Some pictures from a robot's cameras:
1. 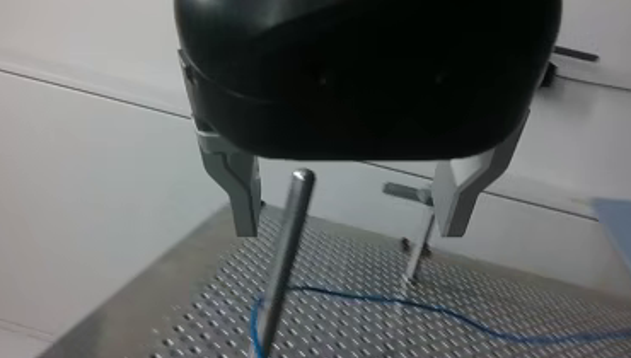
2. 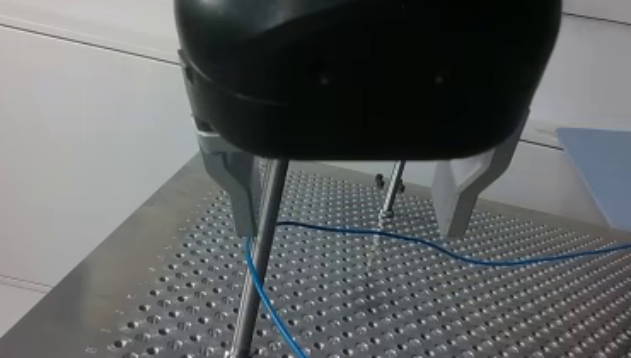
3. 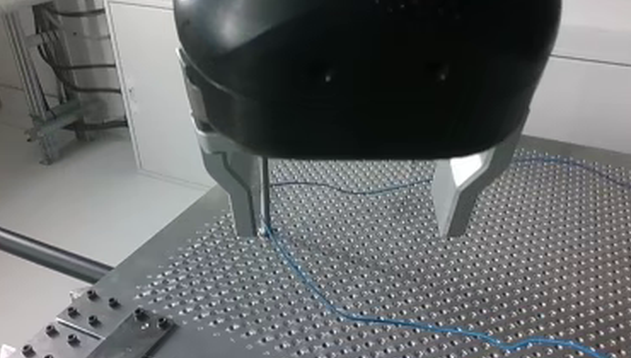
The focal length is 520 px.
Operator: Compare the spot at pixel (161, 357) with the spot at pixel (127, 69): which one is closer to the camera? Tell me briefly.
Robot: The spot at pixel (161, 357).
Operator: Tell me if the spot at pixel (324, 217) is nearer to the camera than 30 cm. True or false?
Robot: false
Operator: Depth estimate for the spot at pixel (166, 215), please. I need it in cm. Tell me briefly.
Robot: Somewhere near 190.5 cm.
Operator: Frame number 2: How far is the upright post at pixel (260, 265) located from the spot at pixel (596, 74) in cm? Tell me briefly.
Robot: Somewhere around 132.3 cm.
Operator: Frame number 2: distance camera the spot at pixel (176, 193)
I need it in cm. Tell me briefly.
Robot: Approximately 54.0 cm.
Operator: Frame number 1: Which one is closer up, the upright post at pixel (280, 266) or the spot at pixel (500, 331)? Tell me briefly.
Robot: Looks like the upright post at pixel (280, 266).
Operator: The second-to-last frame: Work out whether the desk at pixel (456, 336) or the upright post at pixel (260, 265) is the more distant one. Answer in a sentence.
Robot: The desk lies farther out.
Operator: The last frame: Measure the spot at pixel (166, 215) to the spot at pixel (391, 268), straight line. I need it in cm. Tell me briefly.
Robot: Estimated: 142.0 cm.
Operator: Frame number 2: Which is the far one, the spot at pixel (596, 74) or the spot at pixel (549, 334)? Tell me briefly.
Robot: the spot at pixel (596, 74)
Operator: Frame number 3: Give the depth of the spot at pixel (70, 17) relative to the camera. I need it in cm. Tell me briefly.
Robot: Depth: 215.1 cm.
